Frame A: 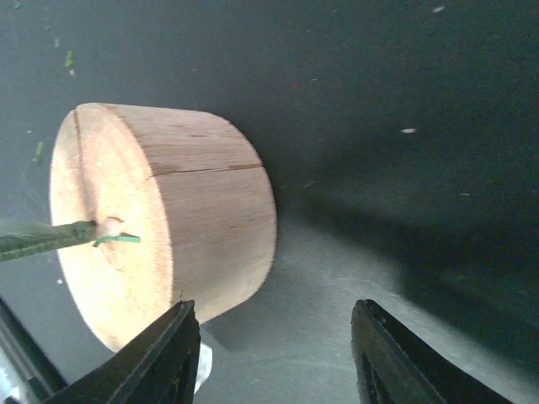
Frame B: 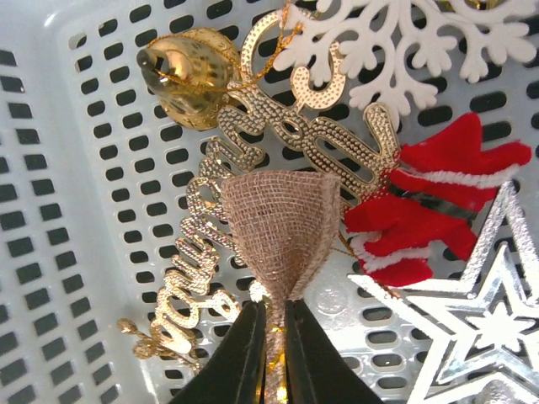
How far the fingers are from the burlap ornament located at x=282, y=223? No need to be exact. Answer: The gap is 28 mm.
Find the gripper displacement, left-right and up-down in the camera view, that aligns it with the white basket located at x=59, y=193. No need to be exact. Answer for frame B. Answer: The move is 91 mm to the left and 15 mm up.
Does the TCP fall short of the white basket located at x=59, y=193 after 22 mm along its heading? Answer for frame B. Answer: yes
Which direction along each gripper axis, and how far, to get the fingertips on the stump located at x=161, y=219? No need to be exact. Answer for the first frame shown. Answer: 33 mm to the left, 26 mm up and 11 mm forward, gripper frame.
